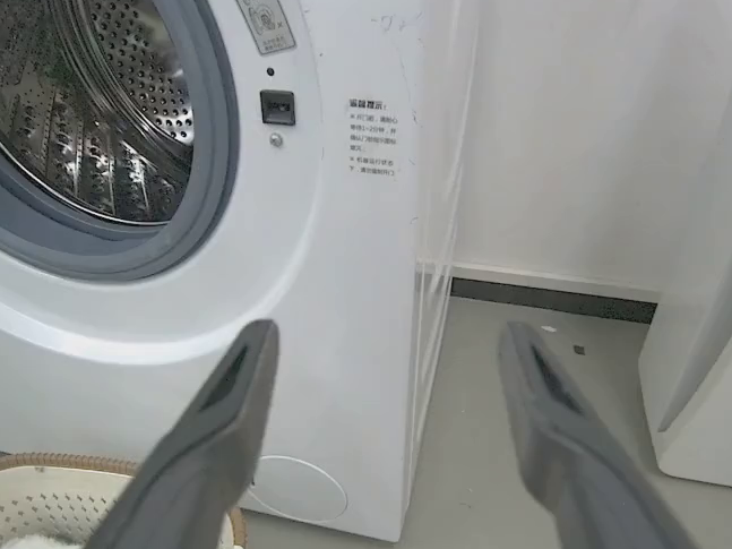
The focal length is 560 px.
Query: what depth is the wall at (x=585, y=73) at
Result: 77.6 cm.
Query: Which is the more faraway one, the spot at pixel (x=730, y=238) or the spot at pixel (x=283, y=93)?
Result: The spot at pixel (x=730, y=238).
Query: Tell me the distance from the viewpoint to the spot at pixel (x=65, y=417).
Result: 61.2 cm.
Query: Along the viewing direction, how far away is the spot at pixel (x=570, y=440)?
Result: 8.1 cm.
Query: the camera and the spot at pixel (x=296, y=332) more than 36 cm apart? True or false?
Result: True.
